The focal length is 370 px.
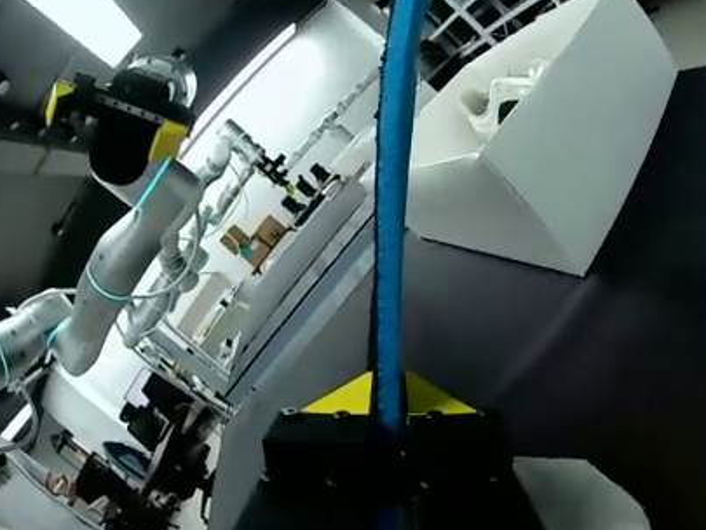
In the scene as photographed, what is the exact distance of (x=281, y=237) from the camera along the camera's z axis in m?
4.258

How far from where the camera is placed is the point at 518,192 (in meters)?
0.226

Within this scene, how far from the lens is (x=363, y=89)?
3.672 meters

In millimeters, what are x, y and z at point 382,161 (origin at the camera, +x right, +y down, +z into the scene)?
(6, -23, 77)

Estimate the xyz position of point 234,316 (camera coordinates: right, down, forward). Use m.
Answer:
(-1.426, 0.624, 4.214)

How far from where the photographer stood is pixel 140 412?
12.575 ft

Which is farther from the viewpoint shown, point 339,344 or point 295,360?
point 295,360

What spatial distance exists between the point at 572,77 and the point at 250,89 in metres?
4.613

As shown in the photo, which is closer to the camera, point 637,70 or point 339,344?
point 637,70

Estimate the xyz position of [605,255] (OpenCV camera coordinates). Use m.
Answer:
(0.203, -0.005, 0.245)

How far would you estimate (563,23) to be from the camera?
327 millimetres

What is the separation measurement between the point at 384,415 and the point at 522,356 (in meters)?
0.216

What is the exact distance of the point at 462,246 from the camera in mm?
458

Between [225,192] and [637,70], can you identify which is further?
[225,192]

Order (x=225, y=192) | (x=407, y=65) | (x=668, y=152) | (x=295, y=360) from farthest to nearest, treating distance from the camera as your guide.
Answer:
(x=225, y=192) > (x=295, y=360) > (x=668, y=152) > (x=407, y=65)

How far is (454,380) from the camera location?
31.5 cm

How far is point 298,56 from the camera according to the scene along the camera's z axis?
13.372ft

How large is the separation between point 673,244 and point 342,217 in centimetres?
131.6

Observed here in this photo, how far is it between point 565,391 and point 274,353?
39.28 inches

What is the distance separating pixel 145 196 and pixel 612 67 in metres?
0.574

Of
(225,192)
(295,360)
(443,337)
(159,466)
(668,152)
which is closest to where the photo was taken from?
(668,152)

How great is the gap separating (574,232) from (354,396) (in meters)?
0.231

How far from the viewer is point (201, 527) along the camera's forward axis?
8.064 ft
